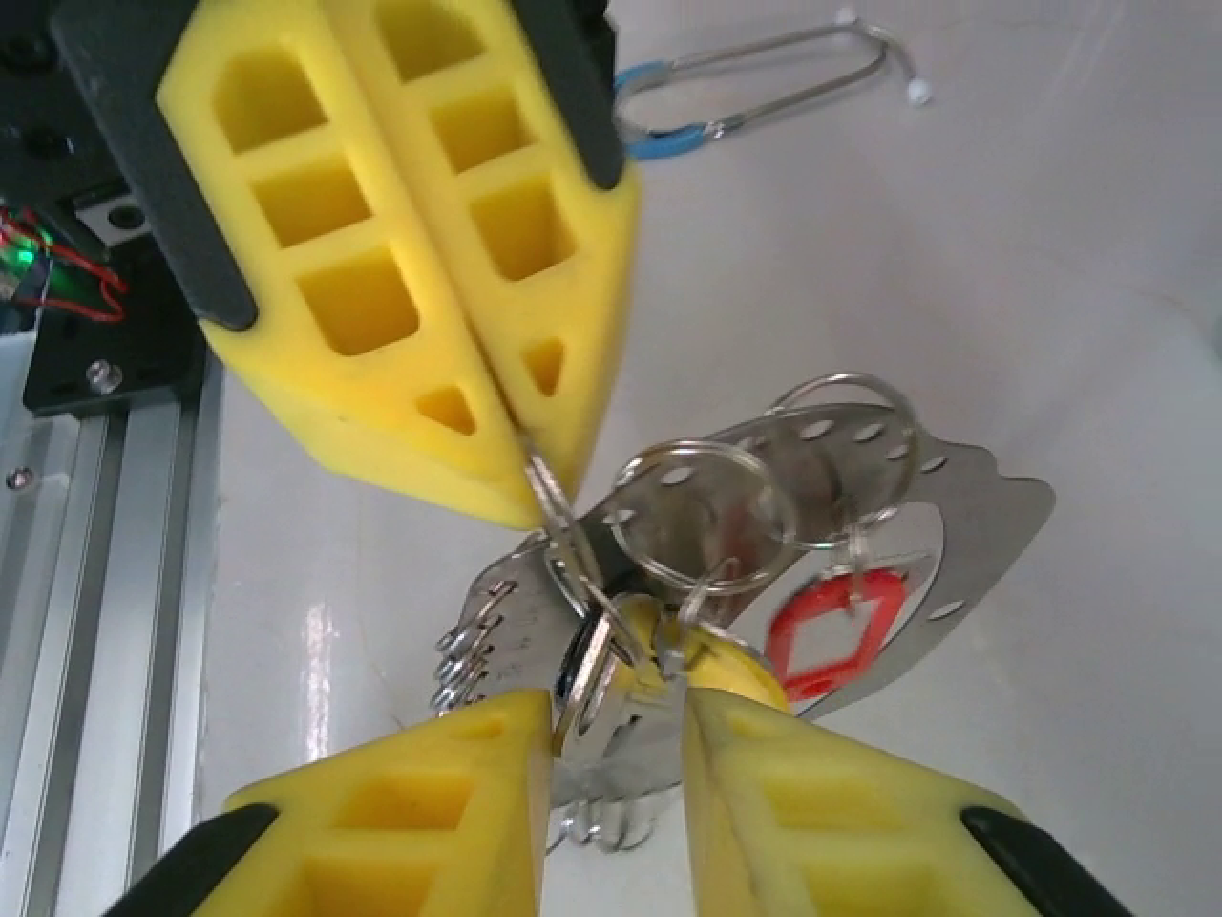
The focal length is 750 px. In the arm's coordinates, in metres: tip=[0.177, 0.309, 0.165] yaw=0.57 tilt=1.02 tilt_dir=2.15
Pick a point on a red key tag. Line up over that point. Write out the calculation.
Red key tag: pixel (804, 610)
Spot straight below the gripper: (622, 836)
Error right in the picture: about 0.030 m
Error up in the picture: about 0.023 m
Picture right, in the arm's axes = (cos(yaw), sin(yaw)) = (cos(0.57), sin(0.57)) = (0.842, 0.540)
Picture up, in the arm's axes = (-sin(yaw), cos(yaw)) = (-0.540, 0.842)
Move = error right * picture right + error up * picture up = 0.030 * (0.842, 0.540) + 0.023 * (-0.540, 0.842) = (0.013, 0.036) m
New position = tip + move = (0.177, 0.309) + (0.013, 0.036) = (0.190, 0.345) m
Distance to move = sqrt(0.013^2 + 0.036^2) = 0.038 m
Lined up before moving (within 0.02 m)? 0.038 >= 0.02, so no
